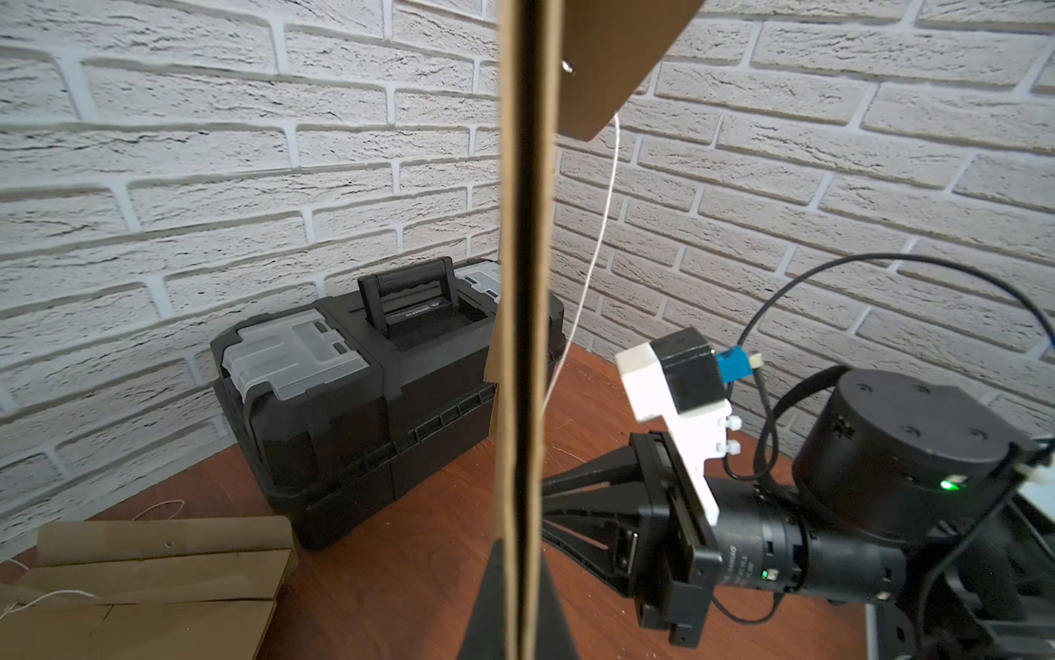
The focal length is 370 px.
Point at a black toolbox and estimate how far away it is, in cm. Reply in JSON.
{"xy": [357, 397], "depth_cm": 34.4}
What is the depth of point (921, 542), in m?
0.185
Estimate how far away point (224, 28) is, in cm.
36.5
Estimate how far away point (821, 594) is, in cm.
20.8
